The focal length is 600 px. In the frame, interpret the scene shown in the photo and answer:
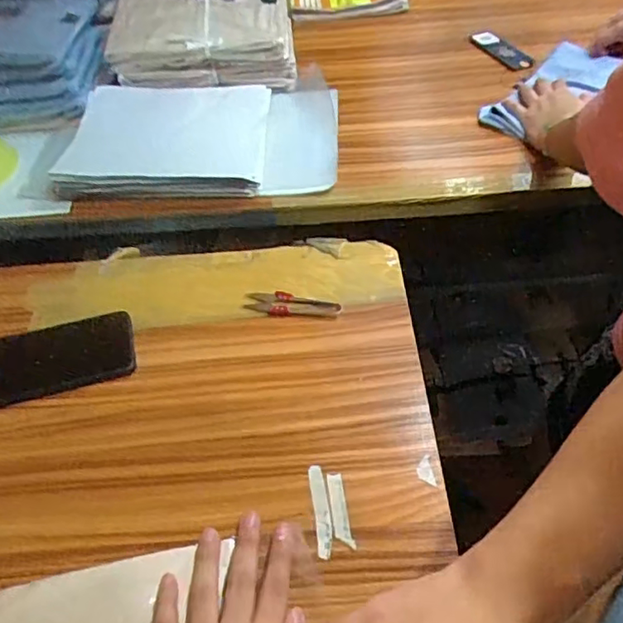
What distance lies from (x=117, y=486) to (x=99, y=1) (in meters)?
0.736

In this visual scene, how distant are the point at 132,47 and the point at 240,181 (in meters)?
0.285

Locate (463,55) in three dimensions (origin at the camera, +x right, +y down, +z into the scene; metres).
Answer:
(0.233, -0.394, 0.916)

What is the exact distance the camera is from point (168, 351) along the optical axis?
0.596 metres

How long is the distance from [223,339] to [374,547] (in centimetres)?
24.8

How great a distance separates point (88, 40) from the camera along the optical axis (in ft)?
2.895

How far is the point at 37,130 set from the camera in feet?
2.593

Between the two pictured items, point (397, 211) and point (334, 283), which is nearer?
point (334, 283)

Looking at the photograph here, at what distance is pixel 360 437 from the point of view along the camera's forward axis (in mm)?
528

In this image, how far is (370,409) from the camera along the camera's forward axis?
54.5cm

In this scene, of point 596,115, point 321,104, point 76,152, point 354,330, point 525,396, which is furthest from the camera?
point 525,396

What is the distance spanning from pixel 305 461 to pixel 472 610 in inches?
8.02

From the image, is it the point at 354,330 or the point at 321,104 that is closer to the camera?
the point at 354,330

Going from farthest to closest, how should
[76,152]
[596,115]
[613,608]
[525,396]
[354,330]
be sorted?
[525,396]
[76,152]
[354,330]
[596,115]
[613,608]

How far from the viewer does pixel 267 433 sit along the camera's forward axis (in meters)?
0.533

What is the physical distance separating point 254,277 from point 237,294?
0.027 m

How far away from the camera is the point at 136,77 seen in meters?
0.825

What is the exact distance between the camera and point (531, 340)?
4.812 ft

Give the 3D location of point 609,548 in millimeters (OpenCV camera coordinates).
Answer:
(169, 135, 338)

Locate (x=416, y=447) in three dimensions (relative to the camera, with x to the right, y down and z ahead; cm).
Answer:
(9.1, 11.8, 51.8)

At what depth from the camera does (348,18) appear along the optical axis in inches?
38.77

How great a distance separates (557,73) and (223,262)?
1.810ft

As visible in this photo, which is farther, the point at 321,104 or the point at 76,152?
the point at 321,104
